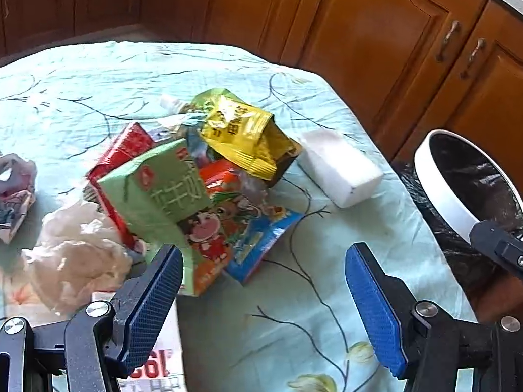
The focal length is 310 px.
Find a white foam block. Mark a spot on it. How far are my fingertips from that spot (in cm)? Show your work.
Where the fingertips would meet: pixel (260, 250), depth ~ 13.1 cm
White foam block: pixel (339, 168), depth ~ 26.5 cm
Forward = object depth - fingertip depth = 26.5 - 13.1 = 13.4 cm
Right of the fingertips ~ 6.9 cm
Down from the fingertips ~ -3.5 cm
Straight-line distance = sqrt(forward**2 + right**2 + down**2) = sqrt(13.4**2 + 6.9**2 + (-3.5)**2) = 15.5 cm
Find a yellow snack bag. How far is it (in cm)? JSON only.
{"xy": [246, 135], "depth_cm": 21.6}
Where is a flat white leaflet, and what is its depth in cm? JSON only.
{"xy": [166, 382], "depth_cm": 12.2}
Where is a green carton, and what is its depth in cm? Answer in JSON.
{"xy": [171, 191], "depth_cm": 16.1}
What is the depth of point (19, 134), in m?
0.23
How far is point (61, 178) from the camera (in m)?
0.22
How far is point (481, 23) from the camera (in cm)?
50.8
